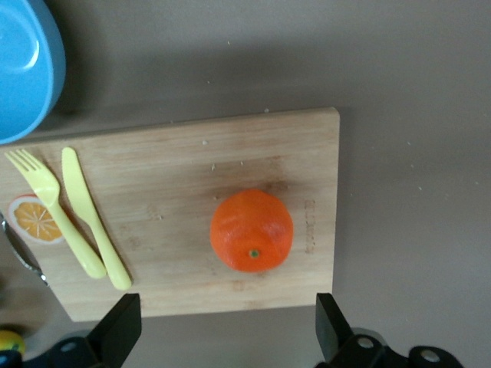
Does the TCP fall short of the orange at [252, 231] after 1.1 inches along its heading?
yes
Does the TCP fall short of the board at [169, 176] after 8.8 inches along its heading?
no
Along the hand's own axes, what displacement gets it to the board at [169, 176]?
In the end effector's own frame, reaching the board at [169, 176] takes a move of 6 centimetres left, 6 centimetres up and 11 centimetres forward.
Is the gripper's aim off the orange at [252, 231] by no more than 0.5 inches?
no
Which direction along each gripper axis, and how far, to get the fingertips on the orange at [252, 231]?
Move 1 centimetre right, 2 centimetres up and 7 centimetres forward.
